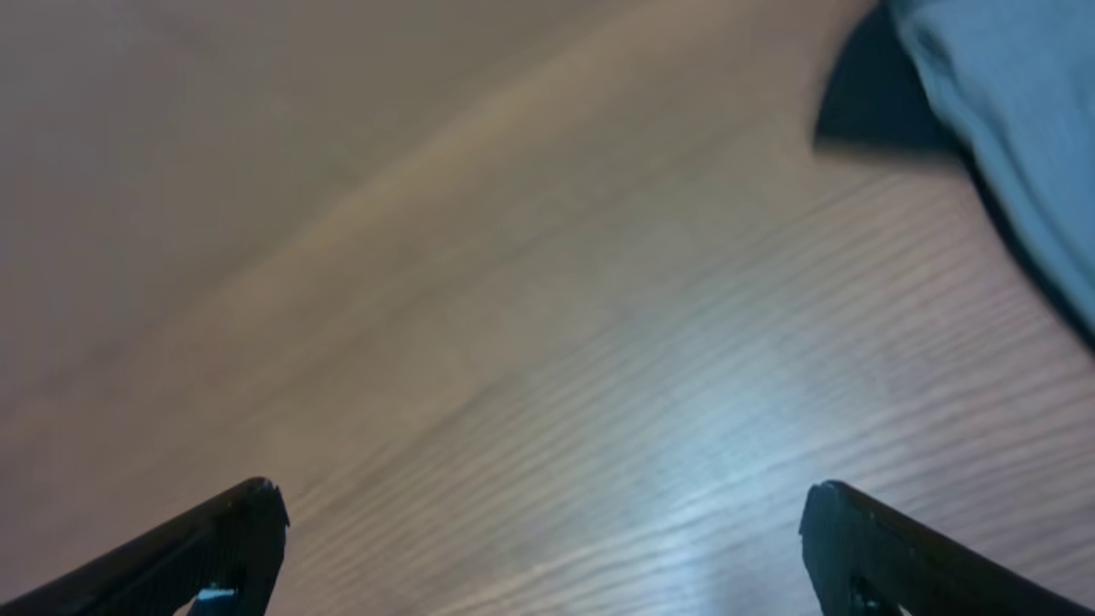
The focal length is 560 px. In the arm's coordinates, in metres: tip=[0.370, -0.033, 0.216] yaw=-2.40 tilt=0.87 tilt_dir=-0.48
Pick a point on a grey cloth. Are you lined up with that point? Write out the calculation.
Grey cloth: at (1001, 52)
Going straight down, the gripper lands at: (710, 519)
Gap right in the picture ≈ 0.169 m
Gap up in the picture ≈ 0.218 m
Picture right, in the arm's axes = (cos(yaw), sin(yaw)) = (cos(-2.40), sin(-2.40)) = (-0.737, -0.675)
Picture up, in the arm's axes = (-sin(yaw), cos(yaw)) = (0.675, -0.737)
Move = gap right * picture right + gap up * picture up = 0.169 * (-0.737, -0.675) + 0.218 * (0.675, -0.737) = (0.023, -0.275) m
New position = tip + move = (0.370, -0.033) + (0.023, -0.275) = (0.393, -0.308) m
Length of the move = sqrt(0.023^2 + (-0.275)^2) = 0.276 m
Lined up (within 0.02 m)? 0.276 >= 0.02, so no
